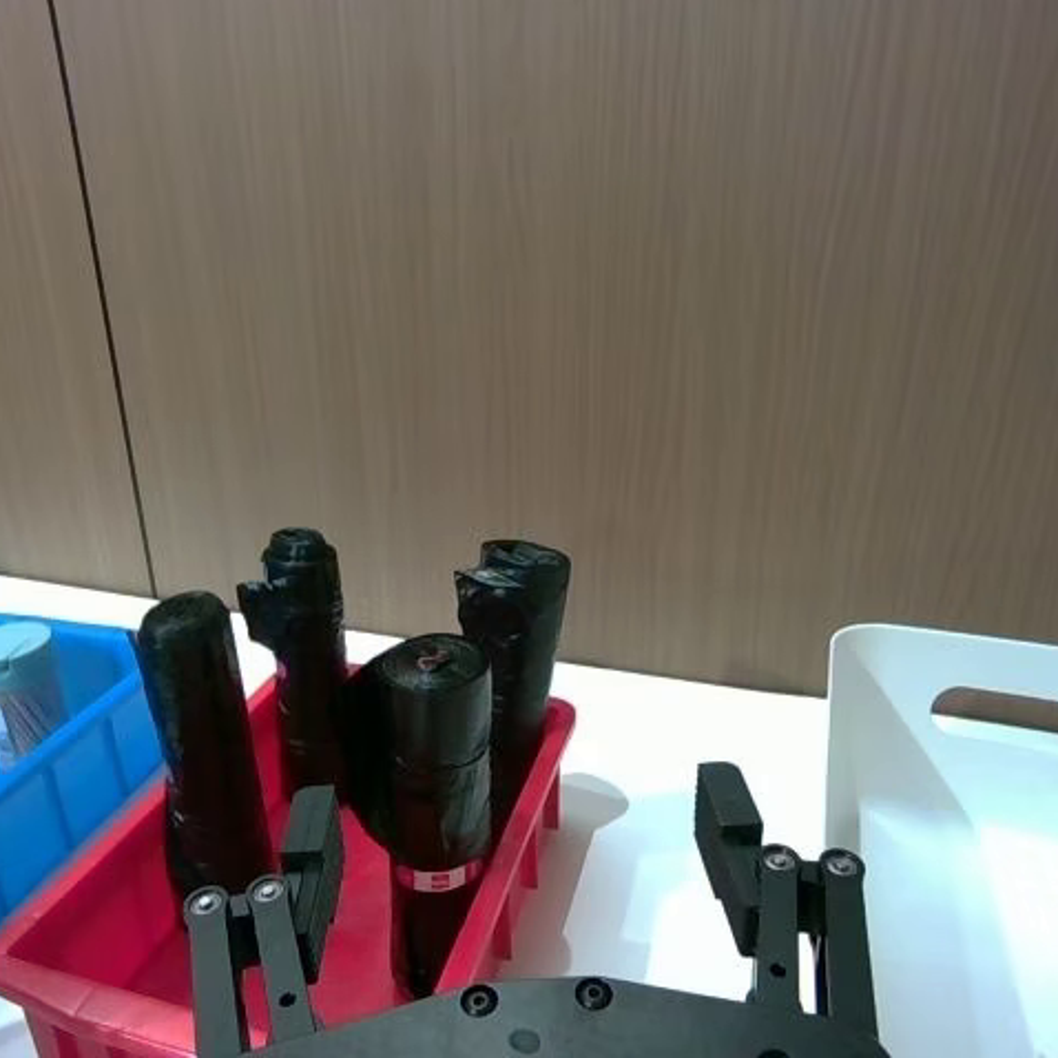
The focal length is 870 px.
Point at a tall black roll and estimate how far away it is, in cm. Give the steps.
Pixel: (220, 846)
Edges: (162, 749), (247, 737)
Size in the image = √((247 - 162)² + (749 - 737)²) = 86 px
Physical size ≈ 3.6 cm
Distance = focal length · physical size / size in the image = 870 · 3.6 / 86 = 36.4 cm
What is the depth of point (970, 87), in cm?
46.2
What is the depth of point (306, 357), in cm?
64.2
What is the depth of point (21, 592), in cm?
78.5
